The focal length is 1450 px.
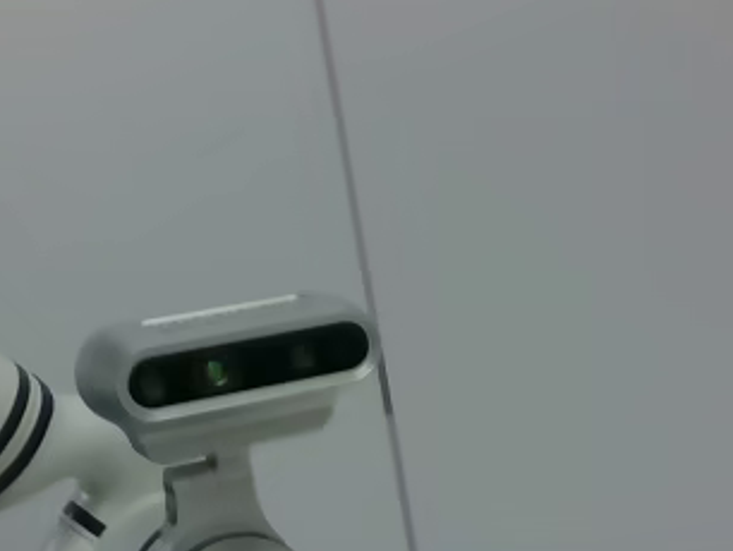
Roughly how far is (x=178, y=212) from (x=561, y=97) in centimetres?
23.0

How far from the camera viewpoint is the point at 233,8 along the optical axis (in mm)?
825

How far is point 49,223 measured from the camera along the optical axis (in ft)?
2.675

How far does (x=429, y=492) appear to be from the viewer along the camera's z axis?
850mm

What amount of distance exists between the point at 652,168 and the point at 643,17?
0.085m

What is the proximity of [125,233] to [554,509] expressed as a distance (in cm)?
29.9

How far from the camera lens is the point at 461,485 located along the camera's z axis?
852 millimetres

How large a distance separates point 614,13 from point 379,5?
0.135 metres

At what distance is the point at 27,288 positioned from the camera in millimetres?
815

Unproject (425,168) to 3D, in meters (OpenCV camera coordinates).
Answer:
(0.034, -0.061, 0.843)

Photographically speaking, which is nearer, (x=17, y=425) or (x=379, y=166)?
(x=17, y=425)

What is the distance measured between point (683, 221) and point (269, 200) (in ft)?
0.794

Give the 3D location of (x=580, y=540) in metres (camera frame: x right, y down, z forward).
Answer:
(0.128, 0.158, 0.861)

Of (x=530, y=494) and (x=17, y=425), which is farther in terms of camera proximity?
(x=530, y=494)

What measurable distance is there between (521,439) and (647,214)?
15.0 centimetres

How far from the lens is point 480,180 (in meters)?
0.847

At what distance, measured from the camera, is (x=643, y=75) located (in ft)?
2.809

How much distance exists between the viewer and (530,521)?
2.813ft

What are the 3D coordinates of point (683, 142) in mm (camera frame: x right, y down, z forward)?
(183, -76, 860)

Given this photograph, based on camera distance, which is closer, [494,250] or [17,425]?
[17,425]

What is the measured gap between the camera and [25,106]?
811 mm
